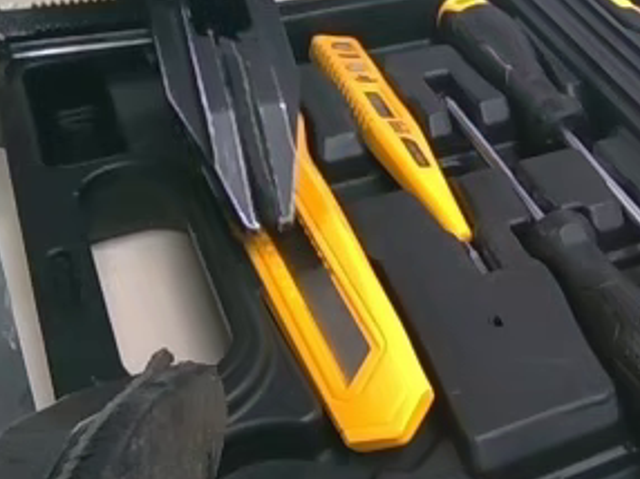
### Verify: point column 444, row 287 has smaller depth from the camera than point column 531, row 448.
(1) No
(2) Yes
(1) No

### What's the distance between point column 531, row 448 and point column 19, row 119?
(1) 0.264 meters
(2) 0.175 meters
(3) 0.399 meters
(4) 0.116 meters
(2) 0.175 meters

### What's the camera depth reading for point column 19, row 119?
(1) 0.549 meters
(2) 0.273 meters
(2) 0.273 meters

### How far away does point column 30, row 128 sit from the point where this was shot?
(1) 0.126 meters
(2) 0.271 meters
(2) 0.271 meters

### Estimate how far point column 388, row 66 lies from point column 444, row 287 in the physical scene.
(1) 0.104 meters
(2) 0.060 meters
(1) 0.104 meters

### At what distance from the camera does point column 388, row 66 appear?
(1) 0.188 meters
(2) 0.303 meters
(2) 0.303 meters

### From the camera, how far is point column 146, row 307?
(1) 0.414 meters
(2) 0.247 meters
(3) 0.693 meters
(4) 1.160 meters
(2) 0.247 meters

